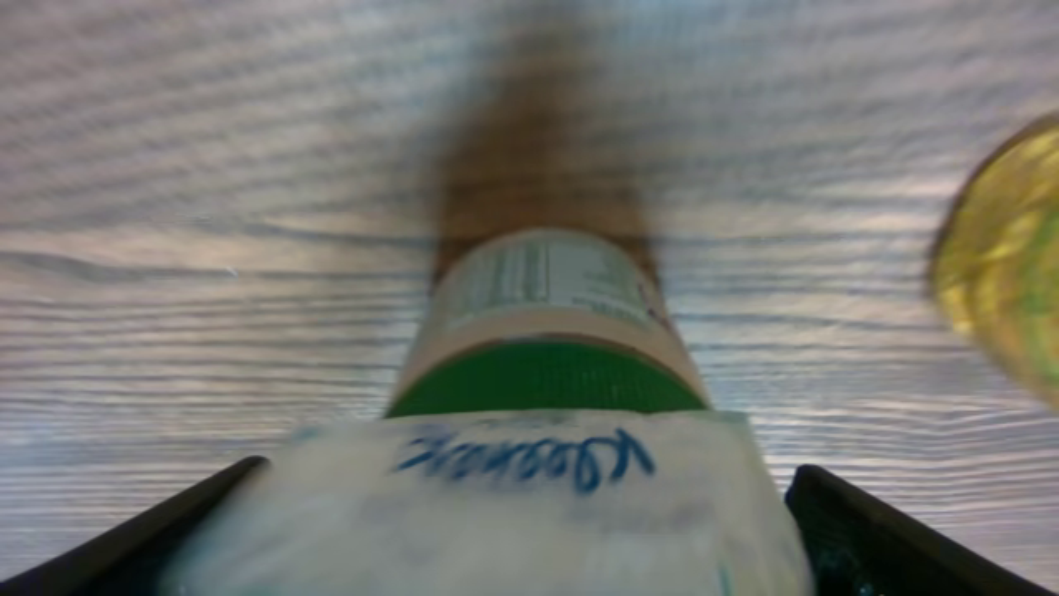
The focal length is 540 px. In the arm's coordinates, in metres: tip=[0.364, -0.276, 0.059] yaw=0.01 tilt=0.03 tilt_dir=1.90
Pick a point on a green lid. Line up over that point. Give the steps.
Green lid: at (550, 373)
Spot straight below the gripper: (531, 325)
Gap right in the picture ≈ 0.003 m
Gap up in the picture ≈ 0.024 m, after correcting for the viewing angle (in raw pixels, the point is below the landing spot)
Picture right, in the arm's axes = (cos(yaw), sin(yaw)) = (cos(0.01), sin(0.01)) = (1.000, 0.010)
Picture up, in the arm's axes = (-sin(yaw), cos(yaw)) = (-0.010, 1.000)
Move = gap right · picture right + gap up · picture up = 0.003 · (1.000, 0.010) + 0.024 · (-0.010, 1.000) = (0.003, 0.024) m
Target = tip + move = (0.364, -0.276) + (0.003, 0.024) = (0.367, -0.252) m
Distance to move = √(0.003² + 0.024²) = 0.024 m
Lined up to begin with (within 0.02 m)? 0.024 ≥ 0.02, so no
